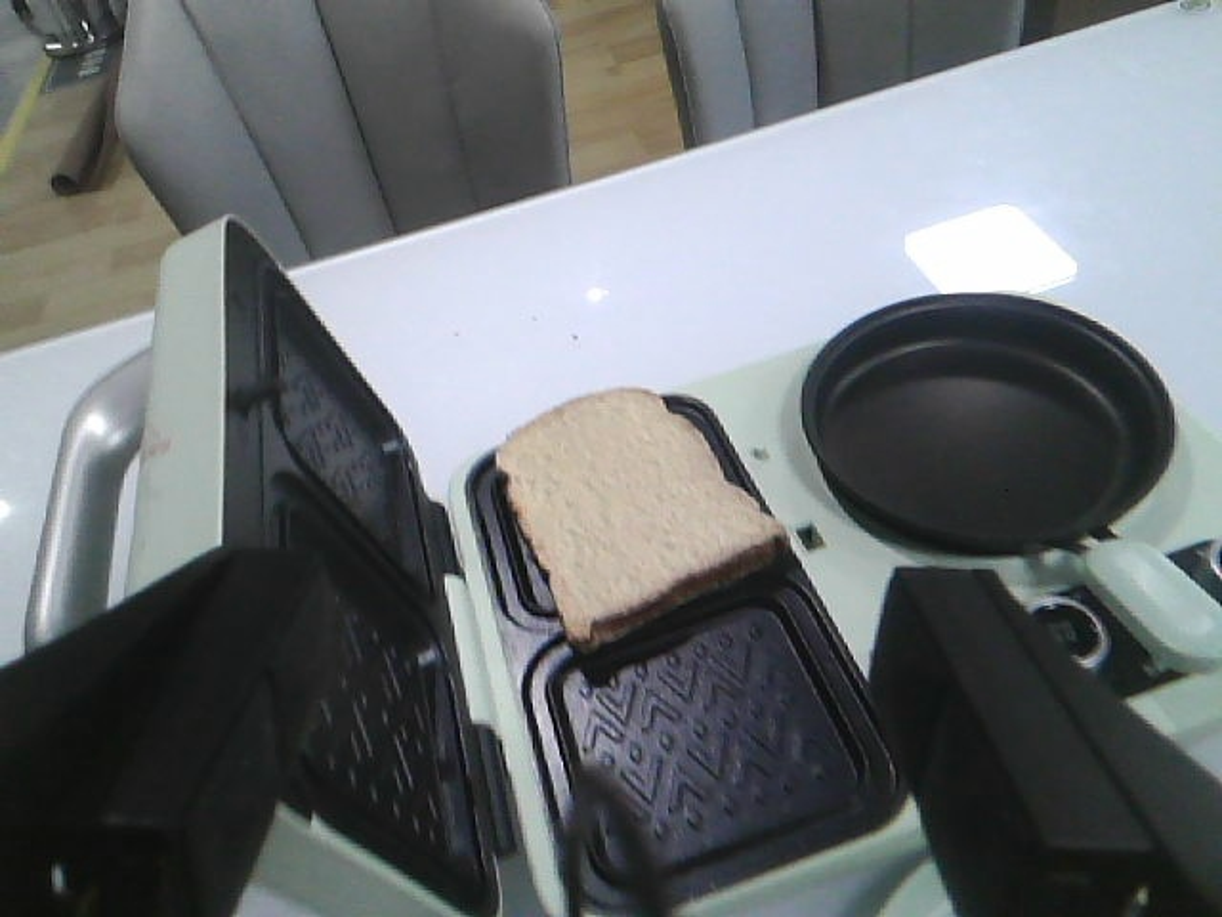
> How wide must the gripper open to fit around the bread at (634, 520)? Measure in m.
Maybe 0.096 metres.
